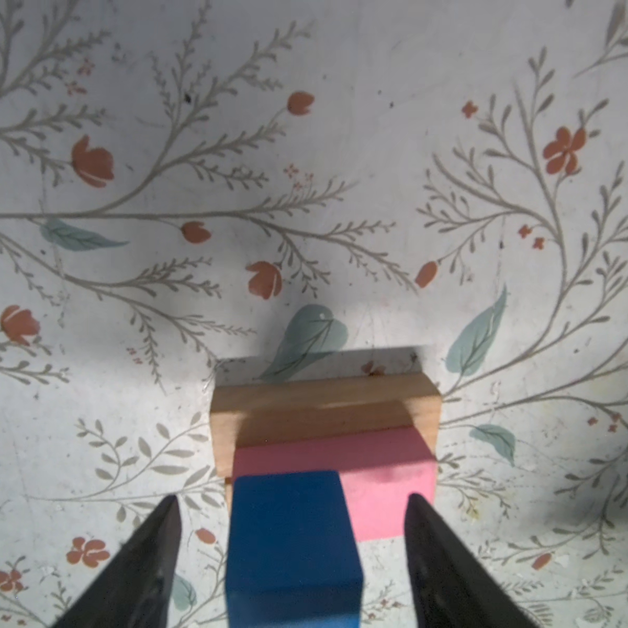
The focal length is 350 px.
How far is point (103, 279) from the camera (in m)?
0.108
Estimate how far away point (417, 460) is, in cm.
10.4
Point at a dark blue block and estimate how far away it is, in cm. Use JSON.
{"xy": [296, 579], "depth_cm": 7.3}
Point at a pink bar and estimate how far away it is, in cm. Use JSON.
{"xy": [387, 465], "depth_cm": 10.3}
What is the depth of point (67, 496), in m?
0.134
